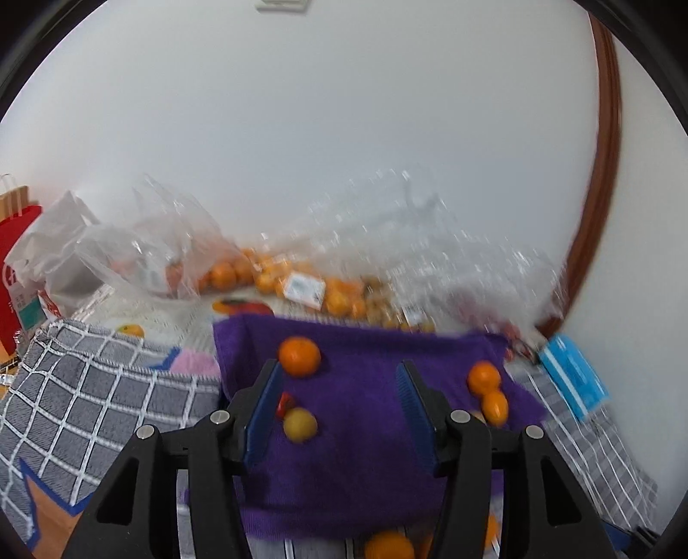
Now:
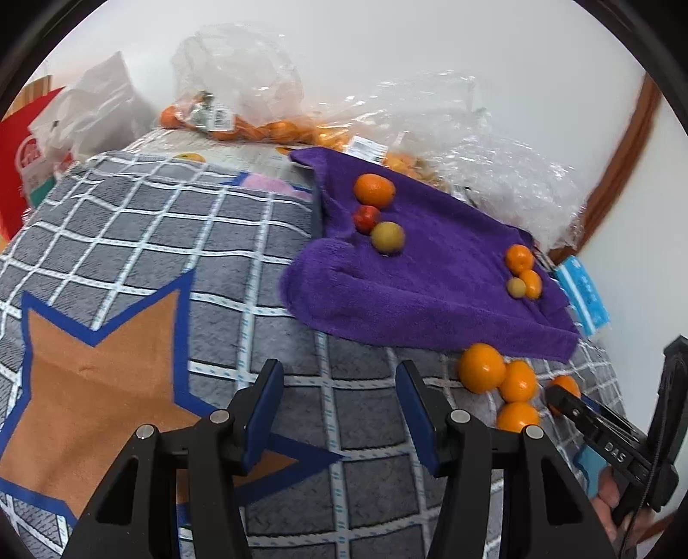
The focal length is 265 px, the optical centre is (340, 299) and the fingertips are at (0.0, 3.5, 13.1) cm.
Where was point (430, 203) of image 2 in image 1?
[373, 344]
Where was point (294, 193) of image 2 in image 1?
[218, 373]
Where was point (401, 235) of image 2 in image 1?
[313, 422]
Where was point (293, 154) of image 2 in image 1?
[214, 329]
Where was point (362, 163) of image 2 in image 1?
[287, 323]
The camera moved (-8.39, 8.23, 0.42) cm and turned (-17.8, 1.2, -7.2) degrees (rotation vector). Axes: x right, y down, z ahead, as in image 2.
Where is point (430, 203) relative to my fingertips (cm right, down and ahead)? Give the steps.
In image 1: (373, 344)
Lens distortion: too large to triangulate
Depth ≈ 30.5 cm
Right of the camera ≈ 11.4 cm
Down from the camera ≈ -12.0 cm
Offset = (right, down, depth) - fingertips = (11.4, -12.0, 30.5) - (0.0, 3.5, 13.1) = (11.4, -15.5, 17.4) cm
Between the fingers? no
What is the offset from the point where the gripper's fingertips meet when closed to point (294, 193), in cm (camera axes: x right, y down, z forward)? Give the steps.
In image 1: (218, 373)
Lens distortion: too large to triangulate
Depth ≈ 23.3 cm
Right of the camera ≈ -4.3 cm
Down from the camera ≈ -9.9 cm
Offset = (right, down, depth) - fingertips = (-4.3, -9.9, 23.3) - (0.0, 3.5, 13.1) = (-4.3, -13.4, 10.2) cm
Between the fingers? no
